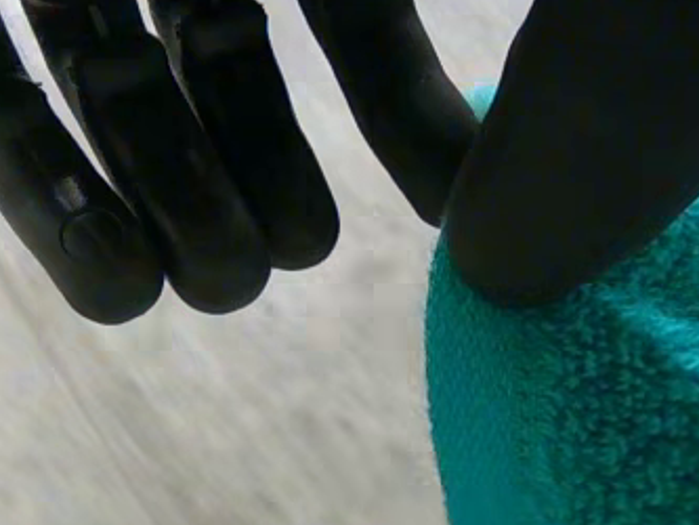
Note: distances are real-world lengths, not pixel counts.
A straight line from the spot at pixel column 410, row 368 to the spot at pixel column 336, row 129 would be 298 mm long.
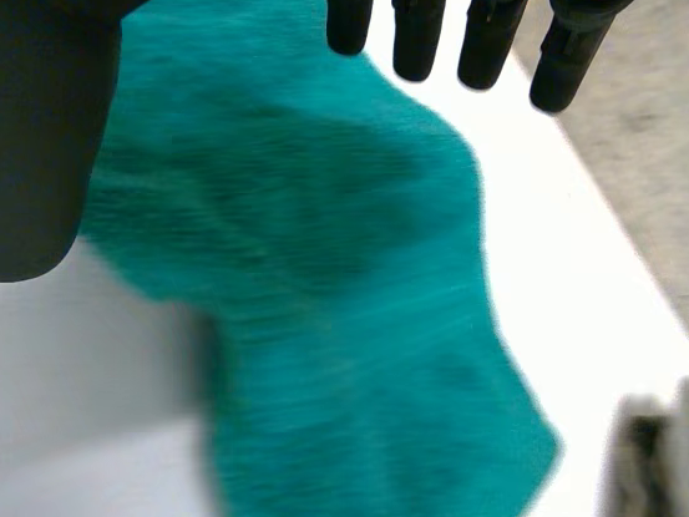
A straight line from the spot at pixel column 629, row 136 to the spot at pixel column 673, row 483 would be 424 mm long.
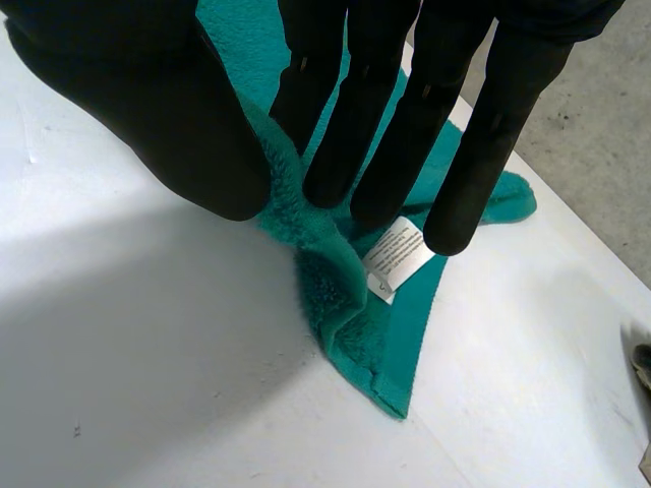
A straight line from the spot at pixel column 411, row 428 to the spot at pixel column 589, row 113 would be 559 mm long.
